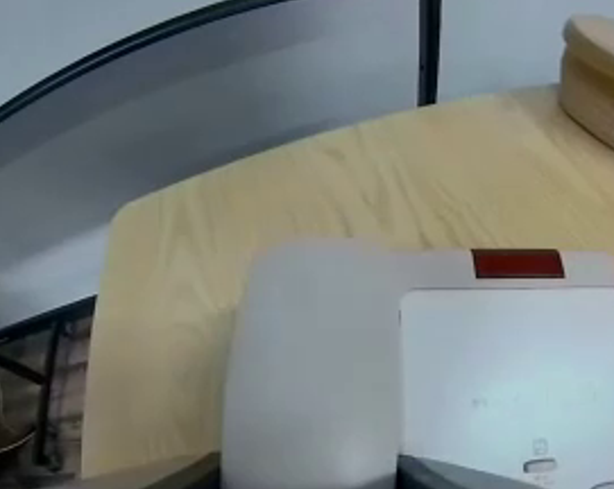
The pale grey telephone handset at pixel (x=313, y=410) is how far from the camera? -> 3.1 in
Give me the depth of the surface at (x=461, y=75). -> 31.0 in
What distance separates the surface at (x=121, y=132) from the camera? -> 25.4 in
